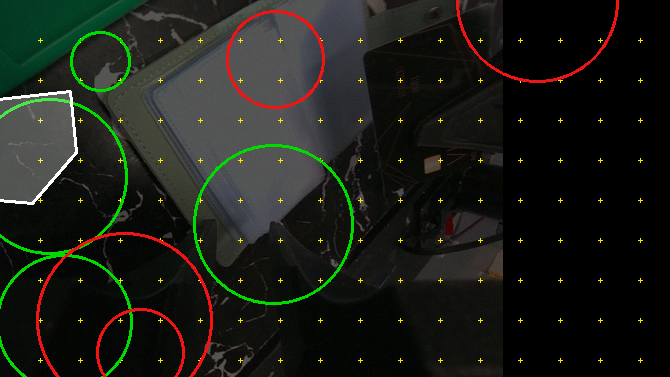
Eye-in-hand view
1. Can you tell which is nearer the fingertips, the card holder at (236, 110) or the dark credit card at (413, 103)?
Given the card holder at (236, 110) and the dark credit card at (413, 103), the closer one to the gripper is the card holder.
